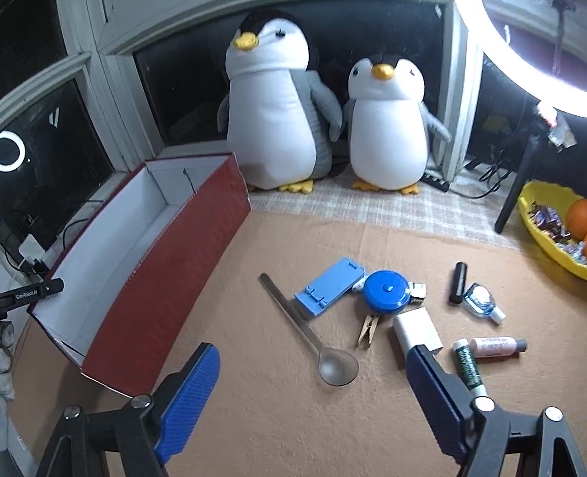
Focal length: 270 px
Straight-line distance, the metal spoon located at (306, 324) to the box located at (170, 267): sixteen centimetres.
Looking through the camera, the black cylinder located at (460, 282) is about twenty-six centimetres away.
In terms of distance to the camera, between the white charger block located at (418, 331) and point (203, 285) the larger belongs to point (203, 285).
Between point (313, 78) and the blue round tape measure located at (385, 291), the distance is thirty-two centimetres.
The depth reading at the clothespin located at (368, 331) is twenty-five centimetres.
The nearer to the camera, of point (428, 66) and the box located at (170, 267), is the box located at (170, 267).
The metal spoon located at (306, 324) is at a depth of twenty-seven centimetres.
